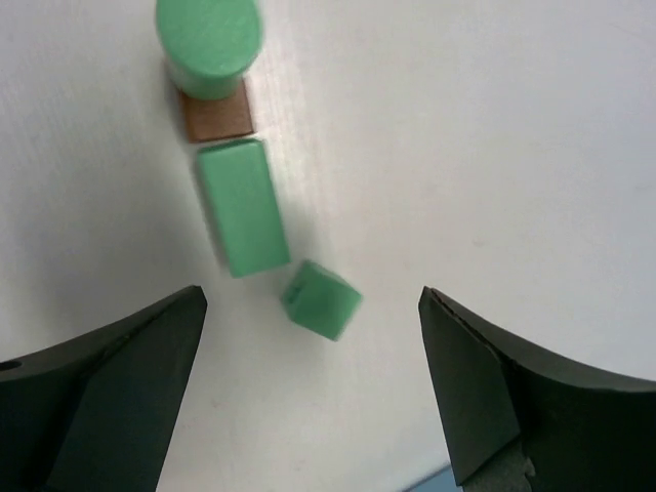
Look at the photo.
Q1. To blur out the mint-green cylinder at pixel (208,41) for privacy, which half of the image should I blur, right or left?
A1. left

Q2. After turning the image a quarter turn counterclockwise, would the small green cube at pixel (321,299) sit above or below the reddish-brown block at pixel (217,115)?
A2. above

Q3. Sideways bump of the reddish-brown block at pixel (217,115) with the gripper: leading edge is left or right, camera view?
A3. left

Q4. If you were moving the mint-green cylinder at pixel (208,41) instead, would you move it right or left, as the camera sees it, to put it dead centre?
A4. right

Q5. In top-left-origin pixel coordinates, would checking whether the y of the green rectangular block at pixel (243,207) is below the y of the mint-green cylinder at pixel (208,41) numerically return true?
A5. no

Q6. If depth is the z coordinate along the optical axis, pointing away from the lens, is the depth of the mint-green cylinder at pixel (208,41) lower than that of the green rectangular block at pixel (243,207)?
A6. yes

